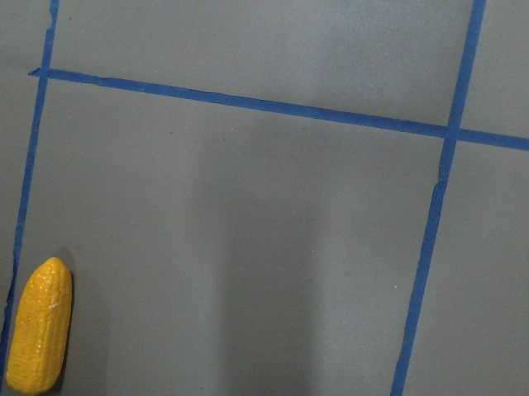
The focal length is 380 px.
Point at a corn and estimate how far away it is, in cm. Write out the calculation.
Position in the image: (38, 326)
Endpoints: (15, 322), (69, 331)
Size in pixels = sqrt((69 - 15)**2 + (331 - 322)**2) = 55 px
Actual size ~ 5.1 cm
Depth = focal length * actual size / size in pixels = 380 * 5.1 / 55 = 35.2 cm
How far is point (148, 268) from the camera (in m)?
0.378
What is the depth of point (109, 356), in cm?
38.8
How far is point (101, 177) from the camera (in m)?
0.384
